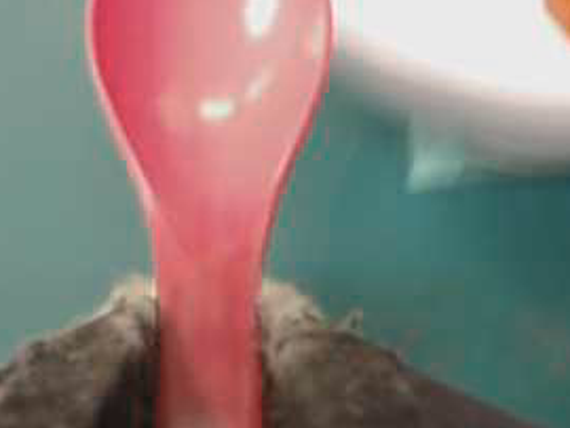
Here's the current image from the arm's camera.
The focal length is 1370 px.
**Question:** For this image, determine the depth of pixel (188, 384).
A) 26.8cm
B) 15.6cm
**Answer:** B

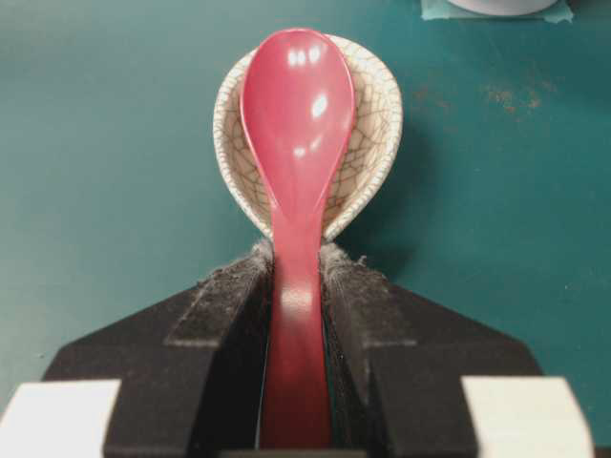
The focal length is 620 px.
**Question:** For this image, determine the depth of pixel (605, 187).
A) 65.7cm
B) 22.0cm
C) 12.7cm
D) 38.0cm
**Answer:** B

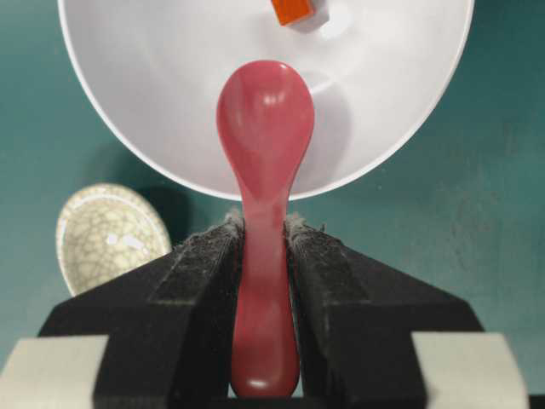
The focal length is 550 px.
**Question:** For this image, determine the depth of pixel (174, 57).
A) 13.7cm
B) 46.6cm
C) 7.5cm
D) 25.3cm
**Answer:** D

